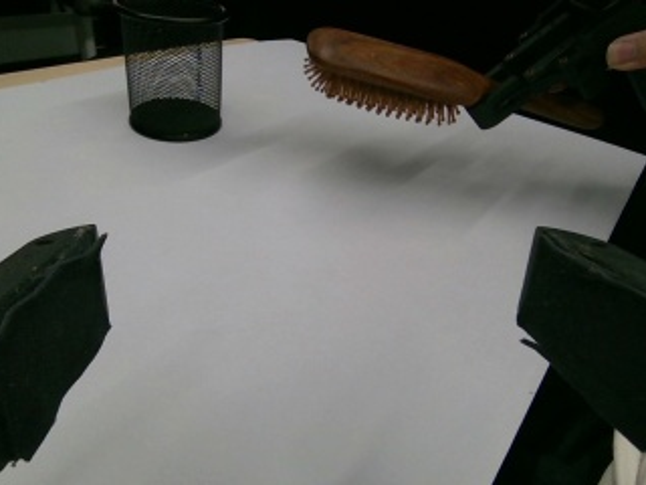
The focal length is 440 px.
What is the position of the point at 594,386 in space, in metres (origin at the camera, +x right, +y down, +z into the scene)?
(0.047, 0.025, 0.081)

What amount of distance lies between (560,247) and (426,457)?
0.14 meters

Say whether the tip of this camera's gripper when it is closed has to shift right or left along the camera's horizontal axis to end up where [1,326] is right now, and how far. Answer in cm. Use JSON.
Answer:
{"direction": "left", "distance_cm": 4.5}

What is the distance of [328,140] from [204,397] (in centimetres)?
28.7

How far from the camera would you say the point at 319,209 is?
323 mm

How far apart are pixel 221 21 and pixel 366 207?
18.3 cm

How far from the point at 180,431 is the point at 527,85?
319mm

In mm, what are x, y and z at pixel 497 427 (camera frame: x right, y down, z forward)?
(79, 84, 206)

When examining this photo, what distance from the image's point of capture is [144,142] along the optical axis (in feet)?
1.18

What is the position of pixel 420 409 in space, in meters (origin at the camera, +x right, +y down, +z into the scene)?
(0.045, 0.077, 0.206)

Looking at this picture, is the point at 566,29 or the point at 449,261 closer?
the point at 449,261

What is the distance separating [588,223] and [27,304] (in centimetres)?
40.6

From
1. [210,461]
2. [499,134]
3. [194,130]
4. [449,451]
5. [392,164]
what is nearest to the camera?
[210,461]

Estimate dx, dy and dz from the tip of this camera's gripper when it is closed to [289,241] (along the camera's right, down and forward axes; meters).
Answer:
(-0.022, -0.003, 0.175)

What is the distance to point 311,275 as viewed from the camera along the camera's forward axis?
0.27 m

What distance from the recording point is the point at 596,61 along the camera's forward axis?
309mm

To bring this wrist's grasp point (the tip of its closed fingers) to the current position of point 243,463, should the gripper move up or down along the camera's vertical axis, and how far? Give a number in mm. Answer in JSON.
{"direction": "down", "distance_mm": 85}

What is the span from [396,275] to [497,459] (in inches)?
4.55

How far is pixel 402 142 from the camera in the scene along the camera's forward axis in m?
0.44

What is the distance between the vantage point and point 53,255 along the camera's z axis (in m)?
0.07

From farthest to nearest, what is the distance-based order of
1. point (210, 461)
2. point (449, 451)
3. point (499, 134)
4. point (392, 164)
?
point (499, 134) > point (392, 164) > point (449, 451) > point (210, 461)

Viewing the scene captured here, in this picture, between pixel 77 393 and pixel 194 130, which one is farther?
pixel 194 130

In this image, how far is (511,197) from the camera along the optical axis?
38.8 cm

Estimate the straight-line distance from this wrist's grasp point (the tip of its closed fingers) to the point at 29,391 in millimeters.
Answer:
70

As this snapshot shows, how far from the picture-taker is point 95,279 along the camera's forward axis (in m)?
0.08

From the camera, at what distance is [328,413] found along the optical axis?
195 mm

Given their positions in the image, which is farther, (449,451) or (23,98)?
(23,98)
